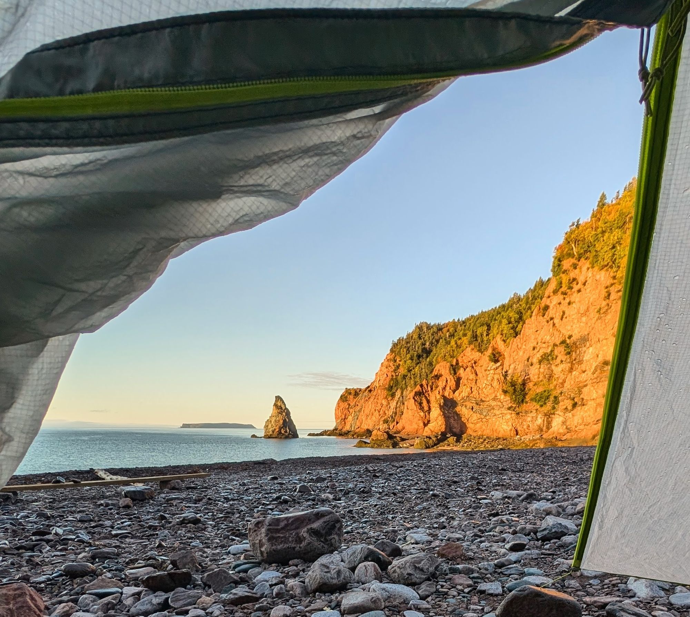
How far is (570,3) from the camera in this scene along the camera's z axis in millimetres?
1117

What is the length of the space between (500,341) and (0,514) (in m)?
30.8

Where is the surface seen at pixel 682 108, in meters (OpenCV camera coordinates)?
(1.20, -0.71, 1.74)

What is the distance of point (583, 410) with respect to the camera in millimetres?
25484

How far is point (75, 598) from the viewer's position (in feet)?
8.41

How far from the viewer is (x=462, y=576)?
2.63 meters

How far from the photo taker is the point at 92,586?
2.68 metres

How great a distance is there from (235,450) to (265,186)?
50813mm

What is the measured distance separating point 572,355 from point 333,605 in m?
26.9

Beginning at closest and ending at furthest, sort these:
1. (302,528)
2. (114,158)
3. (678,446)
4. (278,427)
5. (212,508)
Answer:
(114,158) → (678,446) → (302,528) → (212,508) → (278,427)

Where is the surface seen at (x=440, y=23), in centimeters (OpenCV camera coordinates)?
(20, -59, 101)

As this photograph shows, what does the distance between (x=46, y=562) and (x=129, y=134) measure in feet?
11.4

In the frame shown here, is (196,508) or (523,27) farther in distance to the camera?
(196,508)

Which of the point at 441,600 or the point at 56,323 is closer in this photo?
the point at 56,323

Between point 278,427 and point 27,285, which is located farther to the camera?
point 278,427

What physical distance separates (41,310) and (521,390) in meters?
30.9

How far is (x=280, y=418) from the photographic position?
72250mm

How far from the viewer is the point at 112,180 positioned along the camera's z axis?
102 centimetres

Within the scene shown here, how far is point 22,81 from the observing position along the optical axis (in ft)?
2.95

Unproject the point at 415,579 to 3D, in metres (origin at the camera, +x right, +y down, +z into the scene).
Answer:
(0.37, 1.42, 2.55)

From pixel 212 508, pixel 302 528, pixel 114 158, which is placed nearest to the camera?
pixel 114 158

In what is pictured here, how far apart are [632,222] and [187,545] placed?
3.68 m

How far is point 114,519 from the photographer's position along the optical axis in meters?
4.79
